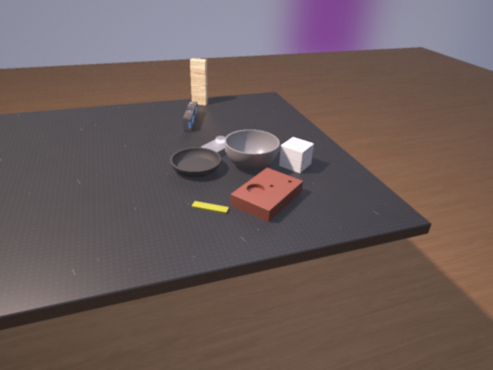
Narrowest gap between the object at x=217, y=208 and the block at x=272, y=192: 1.4 centimetres
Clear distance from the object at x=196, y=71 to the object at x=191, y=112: 7.8 centimetres
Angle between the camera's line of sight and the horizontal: 32 deg
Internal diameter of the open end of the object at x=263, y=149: 12.8 centimetres
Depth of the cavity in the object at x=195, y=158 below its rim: 2.1 centimetres
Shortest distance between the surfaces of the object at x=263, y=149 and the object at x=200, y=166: 1.7 centimetres
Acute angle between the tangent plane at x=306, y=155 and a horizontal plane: 89 deg
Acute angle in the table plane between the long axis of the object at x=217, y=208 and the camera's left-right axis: 15 deg
